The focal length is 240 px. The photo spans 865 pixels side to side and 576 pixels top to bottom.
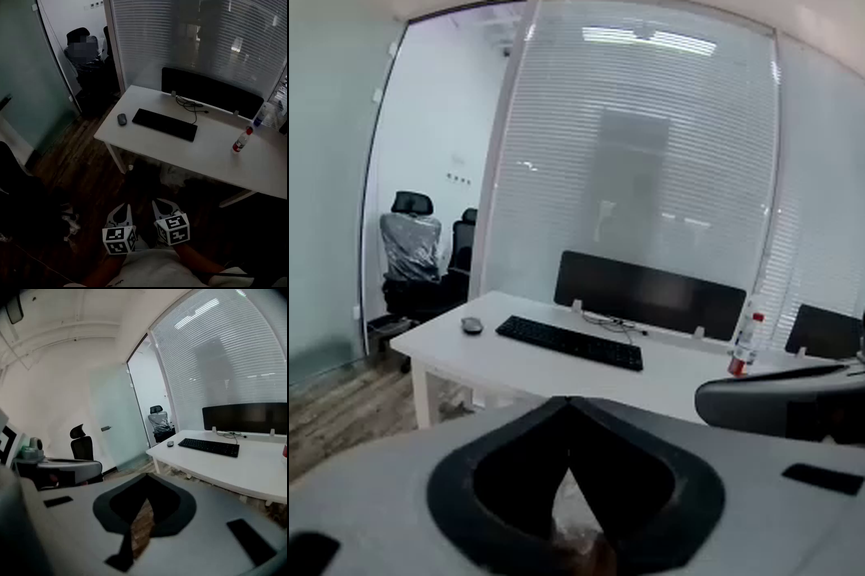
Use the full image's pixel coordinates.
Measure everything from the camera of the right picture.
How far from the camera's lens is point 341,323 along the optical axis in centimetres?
119.4

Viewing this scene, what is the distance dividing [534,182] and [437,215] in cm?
172.7

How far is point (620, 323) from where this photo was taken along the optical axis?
1004mm

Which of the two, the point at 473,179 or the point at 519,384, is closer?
the point at 519,384

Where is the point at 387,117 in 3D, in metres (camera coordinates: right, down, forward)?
(-1.436, -1.296, 1.320)

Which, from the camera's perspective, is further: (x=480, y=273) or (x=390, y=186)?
(x=390, y=186)

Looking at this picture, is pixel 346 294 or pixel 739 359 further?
pixel 346 294

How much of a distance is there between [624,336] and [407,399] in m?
1.317

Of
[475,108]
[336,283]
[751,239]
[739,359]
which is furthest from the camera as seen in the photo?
[475,108]

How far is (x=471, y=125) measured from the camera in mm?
2293

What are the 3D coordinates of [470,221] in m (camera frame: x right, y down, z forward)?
(-1.075, -0.669, 2.279)

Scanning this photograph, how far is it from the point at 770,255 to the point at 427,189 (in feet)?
8.588

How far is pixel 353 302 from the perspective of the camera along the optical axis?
1.253 m

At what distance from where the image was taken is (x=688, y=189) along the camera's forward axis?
0.927 m

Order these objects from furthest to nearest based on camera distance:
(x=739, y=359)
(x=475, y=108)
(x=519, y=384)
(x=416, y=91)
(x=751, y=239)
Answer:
(x=475, y=108), (x=416, y=91), (x=751, y=239), (x=739, y=359), (x=519, y=384)

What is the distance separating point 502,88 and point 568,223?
73.3cm

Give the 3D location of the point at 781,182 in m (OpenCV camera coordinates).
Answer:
(0.903, -0.452, 0.851)

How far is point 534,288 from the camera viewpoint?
1091mm

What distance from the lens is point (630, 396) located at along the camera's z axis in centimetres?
55.1

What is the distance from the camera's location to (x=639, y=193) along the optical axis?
0.959 m

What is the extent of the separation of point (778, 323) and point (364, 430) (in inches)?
81.80

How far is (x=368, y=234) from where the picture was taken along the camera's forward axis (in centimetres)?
146.9

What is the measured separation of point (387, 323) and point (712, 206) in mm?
2446
